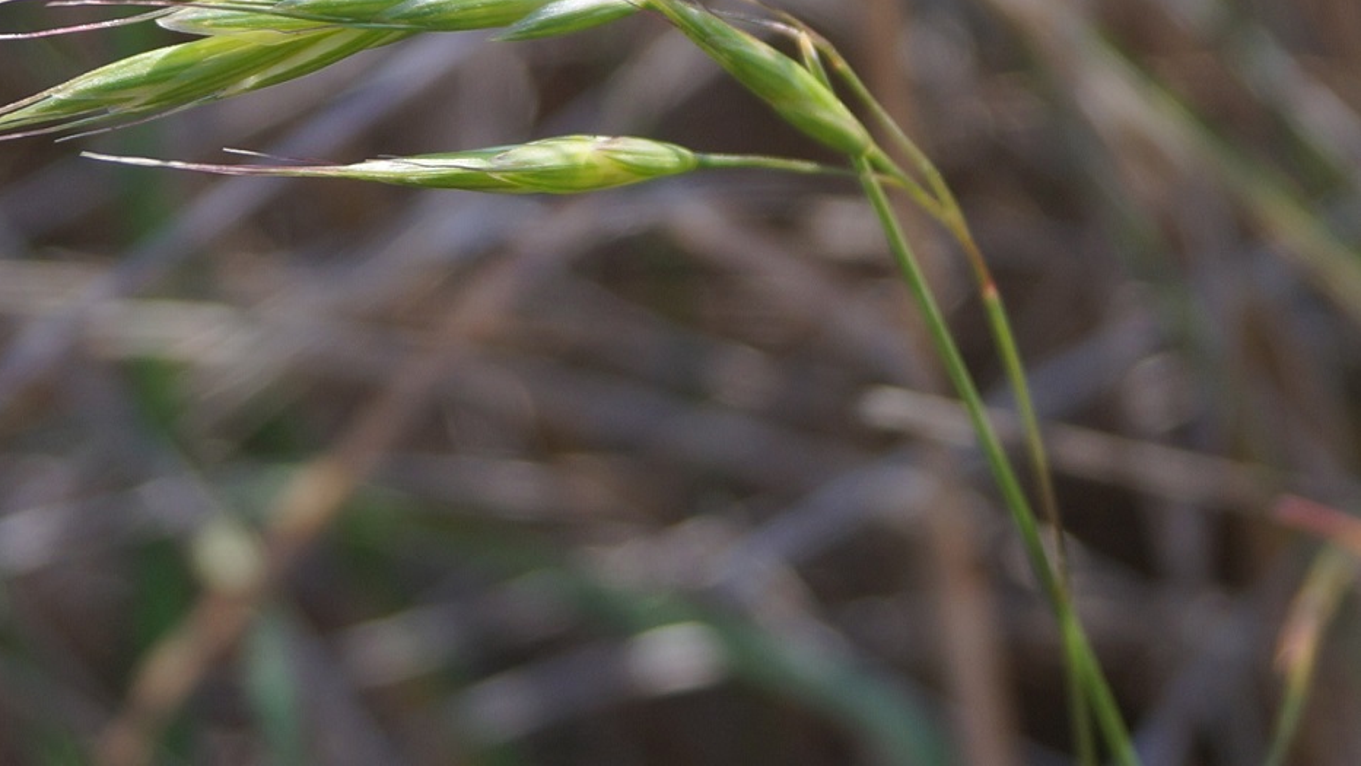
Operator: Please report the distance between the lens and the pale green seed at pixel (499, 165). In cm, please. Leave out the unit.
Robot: 9.1
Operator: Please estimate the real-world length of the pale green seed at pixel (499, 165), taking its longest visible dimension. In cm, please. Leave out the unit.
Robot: 2.3
